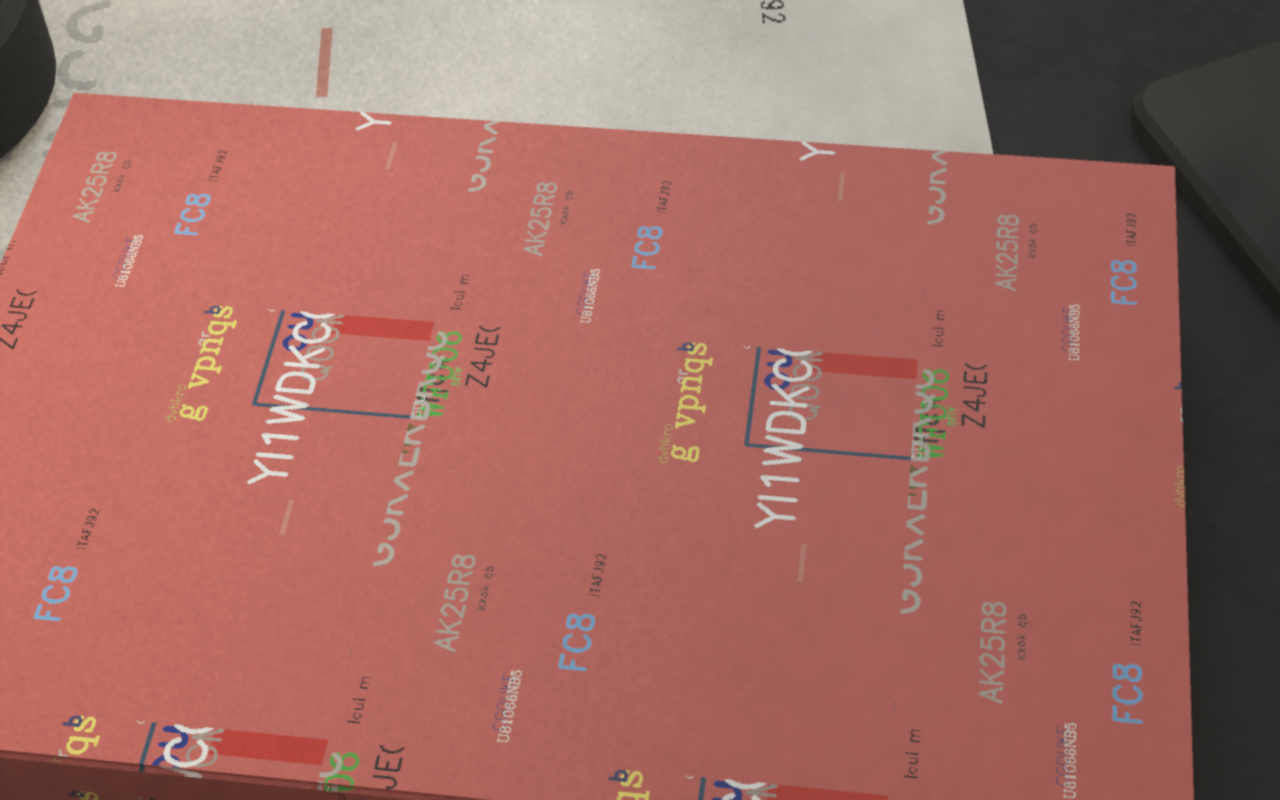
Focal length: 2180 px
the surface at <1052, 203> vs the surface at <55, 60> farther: the surface at <55, 60>
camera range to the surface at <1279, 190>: 501 millimeters
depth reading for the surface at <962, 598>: 401 millimeters
